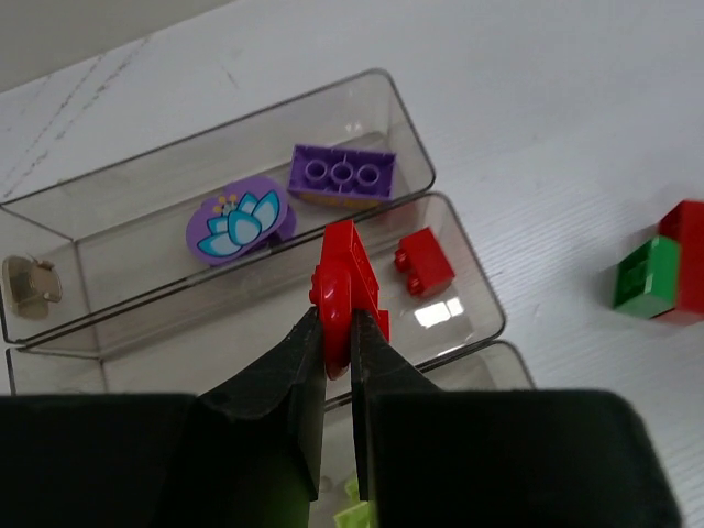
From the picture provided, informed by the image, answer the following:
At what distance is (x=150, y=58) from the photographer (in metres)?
0.317

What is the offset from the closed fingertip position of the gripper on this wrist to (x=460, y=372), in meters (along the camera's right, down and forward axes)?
(0.067, 0.043, 0.101)

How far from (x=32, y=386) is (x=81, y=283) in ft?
0.273

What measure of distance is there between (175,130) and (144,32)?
0.289 ft

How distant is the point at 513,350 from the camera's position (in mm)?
240

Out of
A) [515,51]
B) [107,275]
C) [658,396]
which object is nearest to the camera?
[658,396]

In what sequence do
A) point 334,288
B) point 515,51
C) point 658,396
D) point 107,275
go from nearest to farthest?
point 334,288
point 658,396
point 107,275
point 515,51

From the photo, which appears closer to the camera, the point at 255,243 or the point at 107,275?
the point at 255,243

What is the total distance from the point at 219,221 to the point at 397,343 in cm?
12.6

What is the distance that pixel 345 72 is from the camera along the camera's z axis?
305 mm

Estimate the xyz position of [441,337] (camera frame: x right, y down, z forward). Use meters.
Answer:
(0.051, 0.040, 0.256)

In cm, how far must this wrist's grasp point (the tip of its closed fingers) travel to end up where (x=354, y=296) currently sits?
1.3

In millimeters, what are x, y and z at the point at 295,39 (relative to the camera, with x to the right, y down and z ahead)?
(-44, -170, 314)

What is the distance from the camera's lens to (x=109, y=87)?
31.3 cm

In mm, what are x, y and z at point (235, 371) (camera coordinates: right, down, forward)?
(-72, 61, 258)

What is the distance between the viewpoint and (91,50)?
31.6 cm

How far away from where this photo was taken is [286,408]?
0.217ft

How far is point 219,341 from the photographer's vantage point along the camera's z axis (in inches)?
10.35

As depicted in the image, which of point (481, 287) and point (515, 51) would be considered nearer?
point (481, 287)

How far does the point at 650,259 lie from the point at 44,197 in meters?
0.321

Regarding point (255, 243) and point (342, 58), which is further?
point (342, 58)

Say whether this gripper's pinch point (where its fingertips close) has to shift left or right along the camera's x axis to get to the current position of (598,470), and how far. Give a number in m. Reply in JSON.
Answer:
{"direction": "right", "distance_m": 0.023}

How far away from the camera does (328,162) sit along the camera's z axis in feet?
0.888

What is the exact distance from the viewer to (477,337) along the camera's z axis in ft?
0.836

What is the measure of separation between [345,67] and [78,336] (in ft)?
0.809

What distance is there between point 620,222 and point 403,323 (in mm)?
151

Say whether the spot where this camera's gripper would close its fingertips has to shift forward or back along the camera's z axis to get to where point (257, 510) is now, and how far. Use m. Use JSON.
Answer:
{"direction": "back", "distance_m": 0.091}
